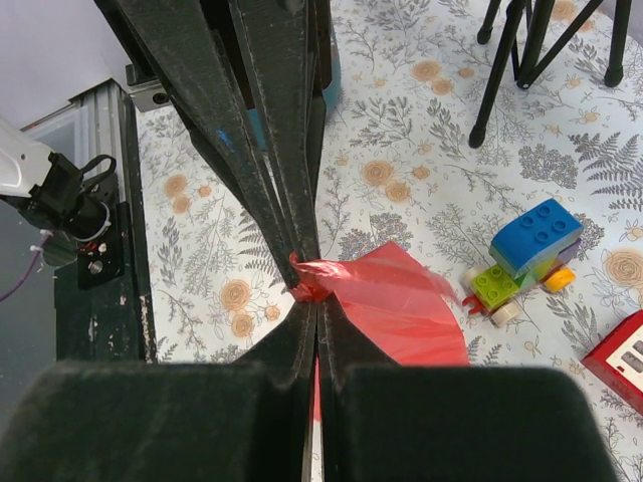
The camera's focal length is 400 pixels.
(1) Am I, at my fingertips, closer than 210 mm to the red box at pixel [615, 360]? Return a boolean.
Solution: False
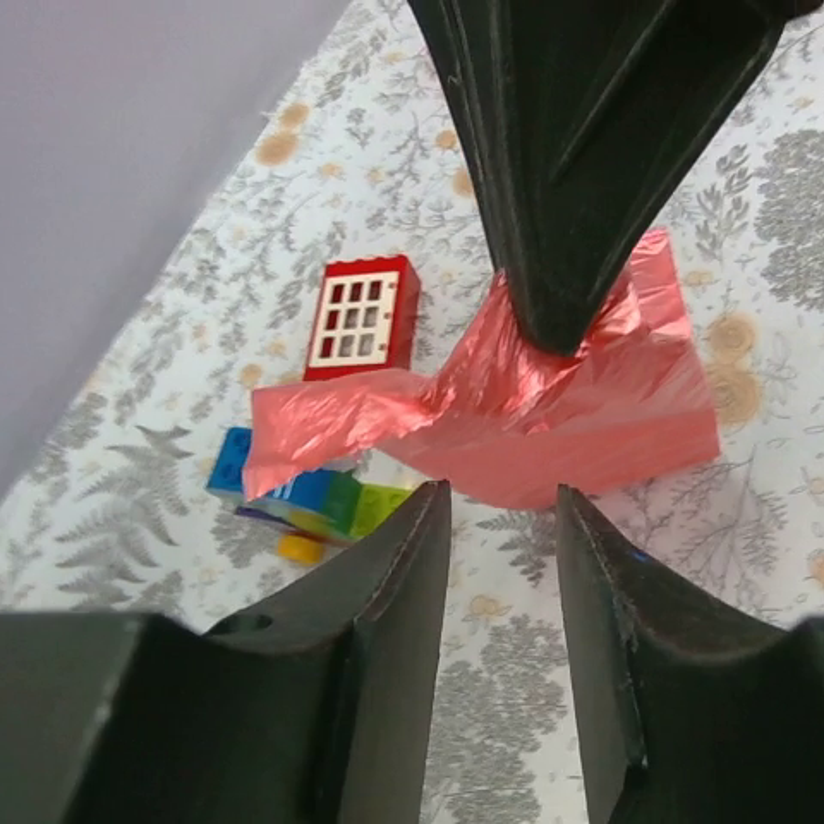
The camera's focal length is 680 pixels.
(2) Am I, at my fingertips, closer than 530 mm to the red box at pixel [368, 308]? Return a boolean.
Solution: True
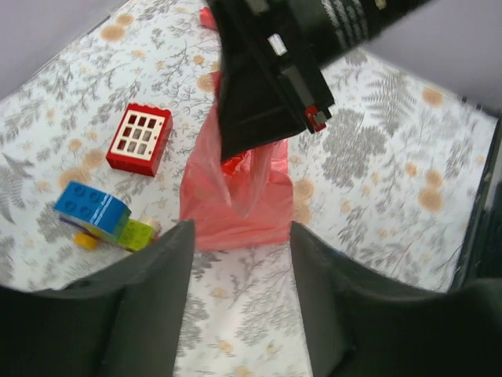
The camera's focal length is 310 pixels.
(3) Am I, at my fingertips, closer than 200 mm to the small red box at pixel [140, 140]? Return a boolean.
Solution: False
